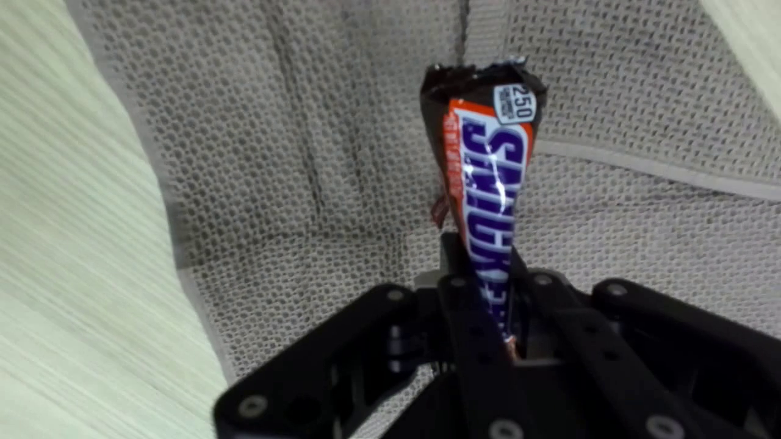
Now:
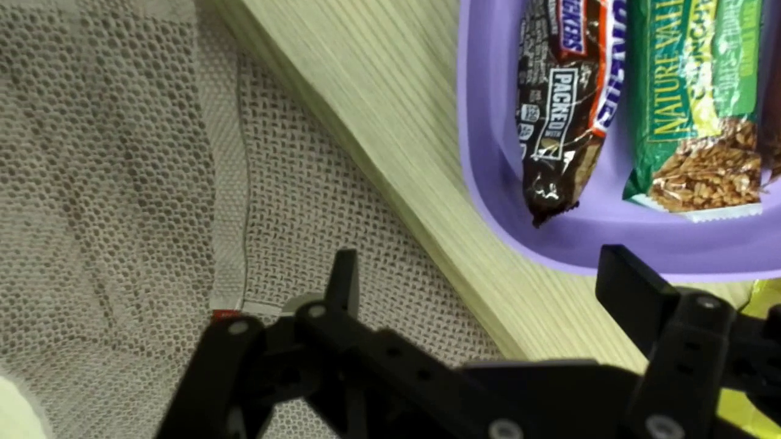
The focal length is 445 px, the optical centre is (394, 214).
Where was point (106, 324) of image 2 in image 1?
[314, 209]
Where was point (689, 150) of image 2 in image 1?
out of view
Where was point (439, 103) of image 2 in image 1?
out of view
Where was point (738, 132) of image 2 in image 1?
out of view
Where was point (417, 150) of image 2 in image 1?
out of view
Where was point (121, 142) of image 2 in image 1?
out of view
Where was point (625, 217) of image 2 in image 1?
out of view
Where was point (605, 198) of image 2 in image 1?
out of view
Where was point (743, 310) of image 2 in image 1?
out of view
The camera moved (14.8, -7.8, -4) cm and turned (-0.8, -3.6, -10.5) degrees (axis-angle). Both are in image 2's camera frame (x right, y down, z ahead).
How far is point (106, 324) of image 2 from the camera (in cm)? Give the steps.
Match in image 1: (314, 209)
Lens distortion: small
Without the rotation = (314, 209) rotated by (0.8, 3.6, 10.5) degrees = (345, 191)
Parallax in x = 345 - 106 = 239 px
Pixels from centre = 345 - 394 = -49 px
Depth = (focal length * move right - pixels from centre * move ahead) / parallax = (445 * 14.8 - (-49) * (-4)) / 239 = (6586 - 196) / 239 = 6390 / 239 = 26.7 cm
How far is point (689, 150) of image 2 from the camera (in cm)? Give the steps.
Match in image 1: out of view, so can't triangulate
Depth by eye ≈ 17.4 cm
